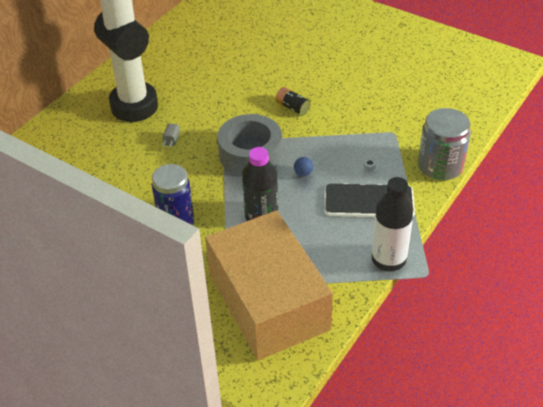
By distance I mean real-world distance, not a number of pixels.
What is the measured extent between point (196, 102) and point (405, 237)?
0.557 meters

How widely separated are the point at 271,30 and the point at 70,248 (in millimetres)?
1103

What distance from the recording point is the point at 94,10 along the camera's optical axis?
5.440 ft

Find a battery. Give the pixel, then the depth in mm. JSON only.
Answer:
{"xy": [293, 101], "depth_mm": 1600}

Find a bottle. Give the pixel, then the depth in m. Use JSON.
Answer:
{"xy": [260, 185], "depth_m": 1.348}

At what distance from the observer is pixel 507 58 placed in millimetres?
1722

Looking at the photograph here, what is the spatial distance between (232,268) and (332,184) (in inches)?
12.25

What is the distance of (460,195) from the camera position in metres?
2.477

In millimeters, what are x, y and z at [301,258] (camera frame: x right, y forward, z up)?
(44, 1250, -81)

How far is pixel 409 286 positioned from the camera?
7.385ft

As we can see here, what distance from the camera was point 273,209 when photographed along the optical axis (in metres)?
1.402

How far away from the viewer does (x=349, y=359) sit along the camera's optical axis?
6.885 feet

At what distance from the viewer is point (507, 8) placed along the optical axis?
313.3 cm

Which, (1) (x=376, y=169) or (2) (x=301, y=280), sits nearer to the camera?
(2) (x=301, y=280)

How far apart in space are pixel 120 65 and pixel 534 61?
32.43 inches

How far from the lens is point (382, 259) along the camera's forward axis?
133.2cm

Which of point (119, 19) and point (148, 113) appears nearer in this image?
point (119, 19)

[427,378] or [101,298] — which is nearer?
[101,298]

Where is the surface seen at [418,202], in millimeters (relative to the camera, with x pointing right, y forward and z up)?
(252, 1451, 2)
